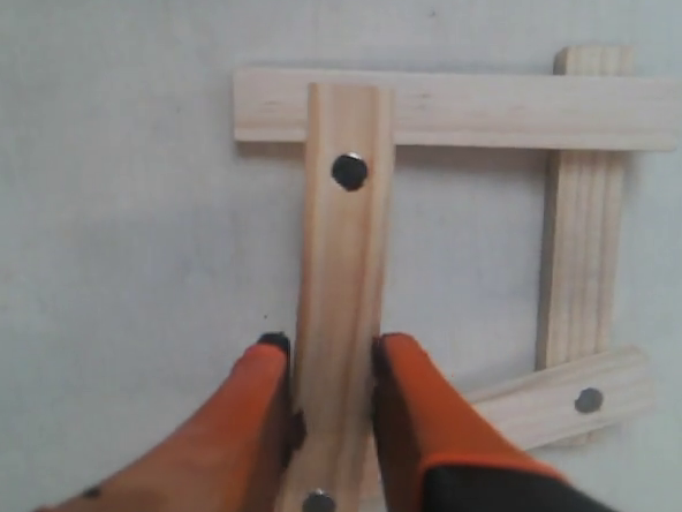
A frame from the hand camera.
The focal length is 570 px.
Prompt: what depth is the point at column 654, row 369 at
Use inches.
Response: 6.9 inches.

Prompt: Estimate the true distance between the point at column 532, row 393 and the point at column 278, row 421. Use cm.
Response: 8.3 centimetres.

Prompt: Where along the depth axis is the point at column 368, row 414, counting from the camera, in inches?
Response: 4.3 inches.

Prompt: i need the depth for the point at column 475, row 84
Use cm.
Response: 13.6 centimetres.

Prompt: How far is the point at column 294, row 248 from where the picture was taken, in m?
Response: 0.148 metres.

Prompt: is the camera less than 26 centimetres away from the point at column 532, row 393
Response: Yep.

